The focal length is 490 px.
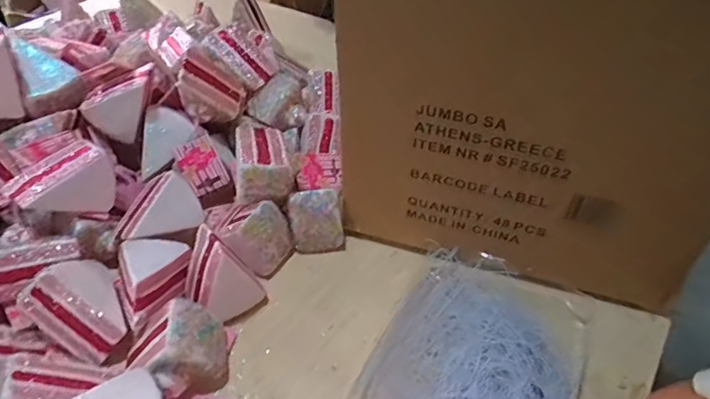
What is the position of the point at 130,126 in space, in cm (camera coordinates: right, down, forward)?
(-25.7, -8.4, 56.3)

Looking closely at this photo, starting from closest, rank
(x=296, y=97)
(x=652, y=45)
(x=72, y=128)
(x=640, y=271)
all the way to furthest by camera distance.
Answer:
(x=652, y=45), (x=640, y=271), (x=72, y=128), (x=296, y=97)

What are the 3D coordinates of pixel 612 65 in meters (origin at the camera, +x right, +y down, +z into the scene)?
(0.130, -0.068, 0.248)

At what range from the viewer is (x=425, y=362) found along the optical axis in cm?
43.1

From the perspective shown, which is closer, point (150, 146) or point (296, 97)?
point (150, 146)

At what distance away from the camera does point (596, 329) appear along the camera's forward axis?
0.473m

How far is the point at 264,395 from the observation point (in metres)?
0.422

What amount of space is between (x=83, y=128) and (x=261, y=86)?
0.714ft

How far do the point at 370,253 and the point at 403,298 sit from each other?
0.073m

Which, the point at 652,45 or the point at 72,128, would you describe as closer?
the point at 652,45

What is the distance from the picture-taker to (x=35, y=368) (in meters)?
0.384

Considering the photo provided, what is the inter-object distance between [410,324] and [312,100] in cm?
36.9

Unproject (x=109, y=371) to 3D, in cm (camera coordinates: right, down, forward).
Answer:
(-21.5, 15.1, 43.1)

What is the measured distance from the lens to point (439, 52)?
403 millimetres

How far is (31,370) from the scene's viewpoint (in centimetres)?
38.0

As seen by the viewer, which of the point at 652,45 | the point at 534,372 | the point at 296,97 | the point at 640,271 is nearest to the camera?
the point at 652,45

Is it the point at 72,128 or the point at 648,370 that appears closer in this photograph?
the point at 648,370

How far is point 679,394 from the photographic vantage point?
0.282 m

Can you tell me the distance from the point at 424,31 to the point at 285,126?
0.286 m

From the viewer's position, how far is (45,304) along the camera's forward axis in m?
0.425

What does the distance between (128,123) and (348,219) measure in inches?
10.85

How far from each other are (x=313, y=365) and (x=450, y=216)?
0.629 feet

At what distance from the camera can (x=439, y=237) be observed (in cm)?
50.9
